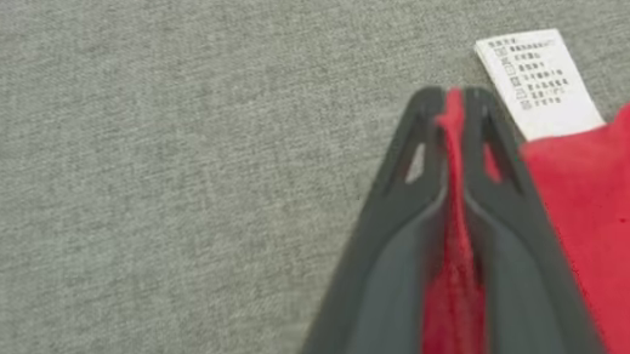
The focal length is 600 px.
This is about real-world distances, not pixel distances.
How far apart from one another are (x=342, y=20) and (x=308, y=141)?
0.04 meters

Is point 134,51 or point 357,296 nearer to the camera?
point 357,296

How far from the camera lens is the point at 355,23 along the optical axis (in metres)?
0.16

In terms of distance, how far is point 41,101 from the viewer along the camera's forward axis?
0.17 meters

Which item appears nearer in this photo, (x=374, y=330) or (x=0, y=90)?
(x=374, y=330)

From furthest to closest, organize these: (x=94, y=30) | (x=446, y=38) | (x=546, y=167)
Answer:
(x=94, y=30) > (x=446, y=38) > (x=546, y=167)

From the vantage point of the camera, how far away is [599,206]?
0.427ft

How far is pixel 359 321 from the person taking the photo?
67 mm

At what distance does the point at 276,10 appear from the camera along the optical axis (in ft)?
0.54

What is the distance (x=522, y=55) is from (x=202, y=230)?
89mm

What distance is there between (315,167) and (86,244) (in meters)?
0.05

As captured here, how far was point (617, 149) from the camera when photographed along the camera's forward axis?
0.13m

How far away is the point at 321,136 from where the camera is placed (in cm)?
15.0

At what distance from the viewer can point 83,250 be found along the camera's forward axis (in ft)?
0.50

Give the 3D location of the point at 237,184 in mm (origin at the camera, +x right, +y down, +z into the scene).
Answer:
(-18, 1, 150)

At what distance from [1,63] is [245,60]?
0.219 ft

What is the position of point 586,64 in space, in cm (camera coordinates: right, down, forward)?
(7.0, -2.8, 14.3)

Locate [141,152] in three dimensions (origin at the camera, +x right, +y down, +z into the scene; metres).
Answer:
(-0.042, -0.007, 0.157)

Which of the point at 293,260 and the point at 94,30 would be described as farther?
the point at 94,30

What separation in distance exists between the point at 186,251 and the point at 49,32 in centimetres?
7.8

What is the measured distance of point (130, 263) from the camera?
0.15 m

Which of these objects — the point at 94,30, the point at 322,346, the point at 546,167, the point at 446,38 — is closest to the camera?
the point at 322,346

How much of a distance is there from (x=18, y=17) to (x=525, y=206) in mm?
159
